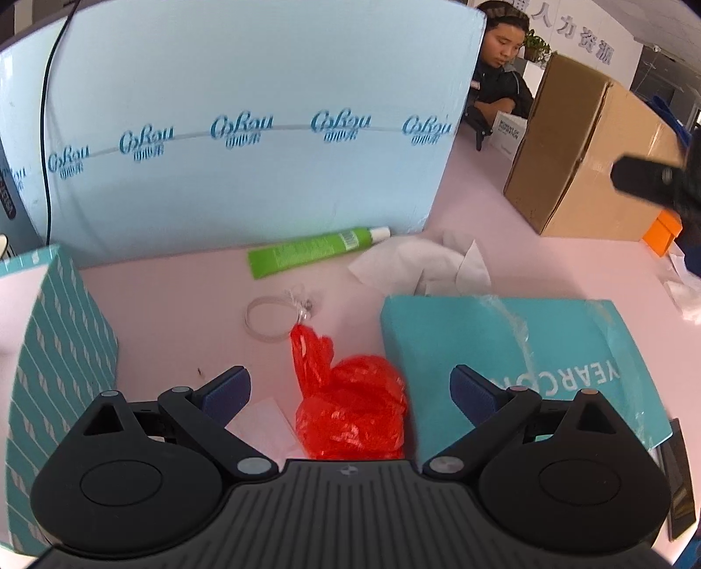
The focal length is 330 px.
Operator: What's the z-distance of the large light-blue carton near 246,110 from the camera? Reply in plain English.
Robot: The large light-blue carton near 246,110 sits about 22.8 centimetres away.
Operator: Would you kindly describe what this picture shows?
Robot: A black gripper reaches over a pale pink table holding several boxes, a tube, a tied-up bag and other small items, with a person seated in the background.
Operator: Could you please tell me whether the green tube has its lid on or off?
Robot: The lid is on
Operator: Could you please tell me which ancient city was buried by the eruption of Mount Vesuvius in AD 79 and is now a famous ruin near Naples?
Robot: The city was Pompeii.
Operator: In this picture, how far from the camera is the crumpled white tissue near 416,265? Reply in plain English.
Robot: It's about 33.2 centimetres away.
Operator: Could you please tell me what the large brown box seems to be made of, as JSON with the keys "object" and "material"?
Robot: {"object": "large brown box", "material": "cardboard"}
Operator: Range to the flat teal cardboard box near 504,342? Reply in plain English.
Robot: I'd say 25.8 centimetres.
